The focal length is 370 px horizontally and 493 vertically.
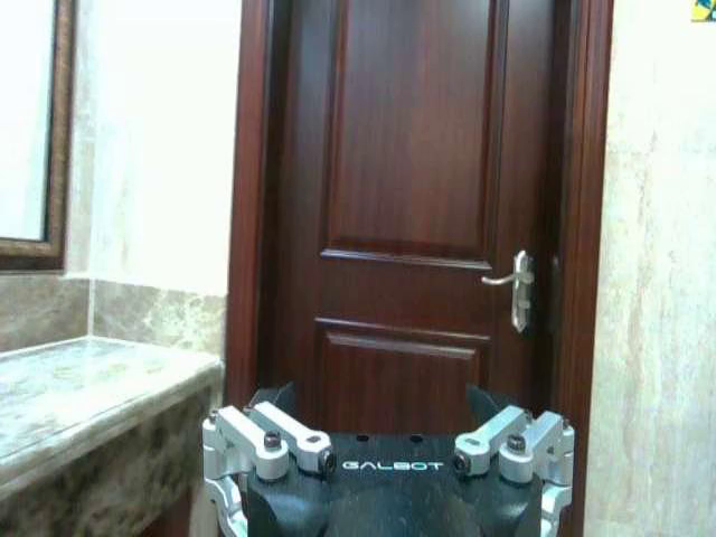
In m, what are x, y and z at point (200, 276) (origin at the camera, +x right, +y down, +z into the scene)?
(-0.396, 0.006, 0.876)

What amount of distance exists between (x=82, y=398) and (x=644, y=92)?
44.22 inches

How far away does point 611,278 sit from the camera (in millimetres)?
745

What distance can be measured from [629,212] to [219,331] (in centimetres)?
91.7

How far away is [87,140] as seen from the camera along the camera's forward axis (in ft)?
2.93

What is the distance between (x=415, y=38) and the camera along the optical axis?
894mm

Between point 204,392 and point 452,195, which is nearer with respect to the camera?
point 204,392

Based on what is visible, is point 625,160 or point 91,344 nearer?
point 625,160

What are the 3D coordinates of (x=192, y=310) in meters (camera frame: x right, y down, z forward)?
(-0.411, 0.067, 0.867)

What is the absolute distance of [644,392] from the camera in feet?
2.43

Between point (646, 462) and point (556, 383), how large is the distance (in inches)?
8.25

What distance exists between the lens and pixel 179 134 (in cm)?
88.6

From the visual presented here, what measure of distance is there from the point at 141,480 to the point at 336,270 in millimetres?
512

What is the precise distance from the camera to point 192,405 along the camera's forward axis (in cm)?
76.5

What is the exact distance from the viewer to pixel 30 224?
772 mm

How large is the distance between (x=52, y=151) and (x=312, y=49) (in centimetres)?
61.2

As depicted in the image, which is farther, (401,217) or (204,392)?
(401,217)

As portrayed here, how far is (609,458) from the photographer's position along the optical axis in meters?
0.75

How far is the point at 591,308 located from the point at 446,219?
33.5cm

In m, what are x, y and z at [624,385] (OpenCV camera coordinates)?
(0.540, 0.174, 0.745)

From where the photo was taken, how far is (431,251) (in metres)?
0.89
